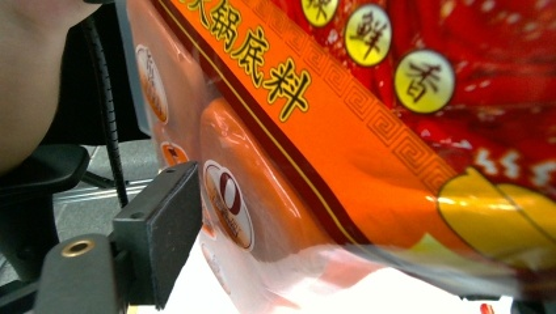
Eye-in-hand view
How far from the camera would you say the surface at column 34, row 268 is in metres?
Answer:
about 0.422 m
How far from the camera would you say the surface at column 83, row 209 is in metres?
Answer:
about 1.225 m
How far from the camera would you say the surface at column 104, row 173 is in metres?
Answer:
about 1.405 m
